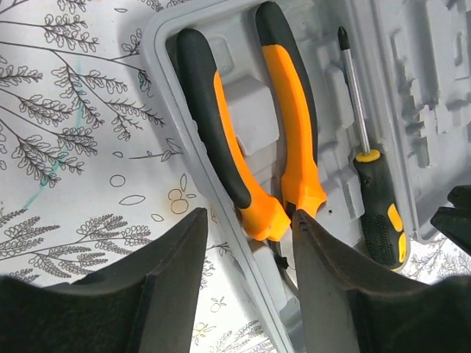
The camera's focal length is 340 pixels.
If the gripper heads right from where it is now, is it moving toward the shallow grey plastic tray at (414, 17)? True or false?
true
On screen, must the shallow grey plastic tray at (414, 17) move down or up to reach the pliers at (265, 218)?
down
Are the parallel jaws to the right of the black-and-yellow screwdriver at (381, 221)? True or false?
false
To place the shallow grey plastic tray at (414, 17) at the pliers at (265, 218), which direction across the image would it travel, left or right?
left
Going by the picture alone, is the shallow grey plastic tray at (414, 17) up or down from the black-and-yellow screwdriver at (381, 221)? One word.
up
